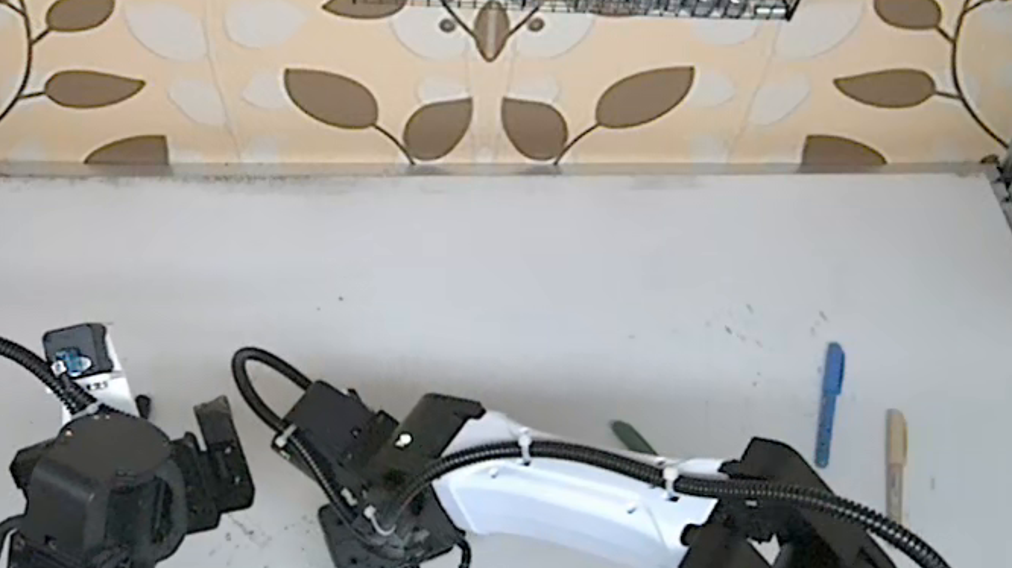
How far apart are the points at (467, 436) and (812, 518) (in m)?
0.21
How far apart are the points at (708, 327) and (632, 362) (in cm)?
8.3
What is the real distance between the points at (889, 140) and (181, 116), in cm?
77.4
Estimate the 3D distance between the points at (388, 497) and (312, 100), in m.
0.62
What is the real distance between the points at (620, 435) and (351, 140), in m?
0.45
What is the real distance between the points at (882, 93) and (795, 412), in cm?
38.1
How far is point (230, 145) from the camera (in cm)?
123.8
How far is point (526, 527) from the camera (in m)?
0.63
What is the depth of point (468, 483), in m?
0.65
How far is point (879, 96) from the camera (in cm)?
118.0
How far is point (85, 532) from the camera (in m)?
0.54
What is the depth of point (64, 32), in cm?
112.0
